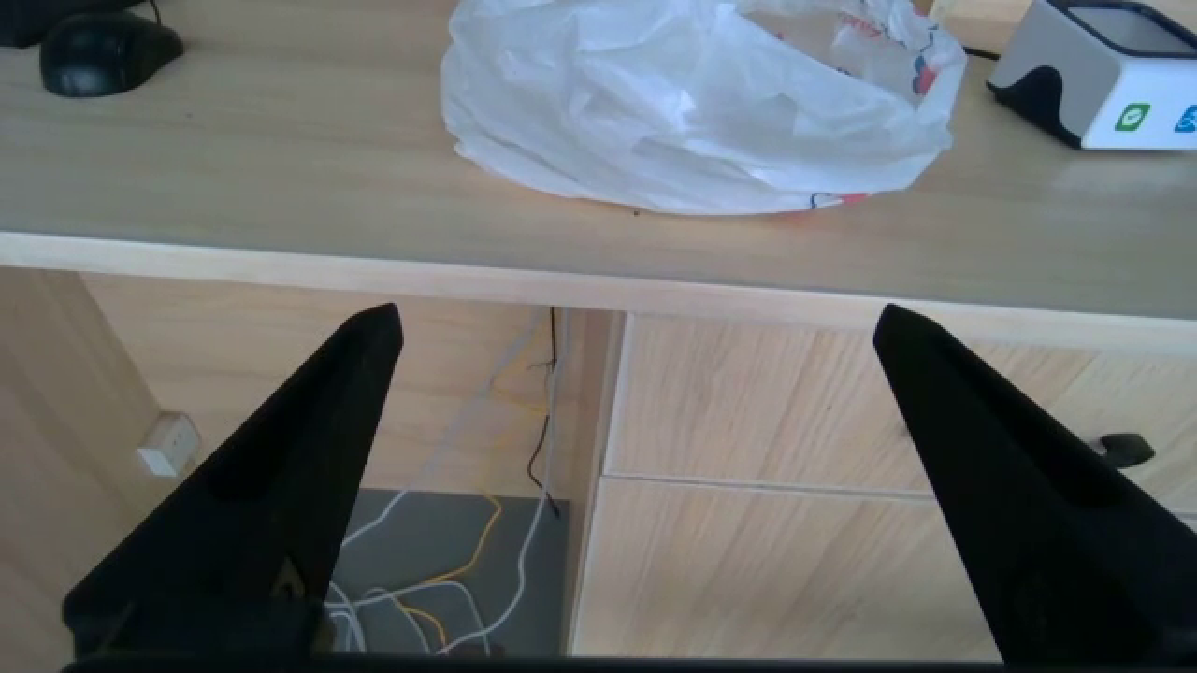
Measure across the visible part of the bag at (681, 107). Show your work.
Physical span ~ 26.4 cm
Edges: (442, 107), (952, 107)
Apparent span = 952 - 442 = 510 px
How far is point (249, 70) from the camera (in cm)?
40.6
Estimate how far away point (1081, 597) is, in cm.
7.4
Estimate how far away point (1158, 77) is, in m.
0.378
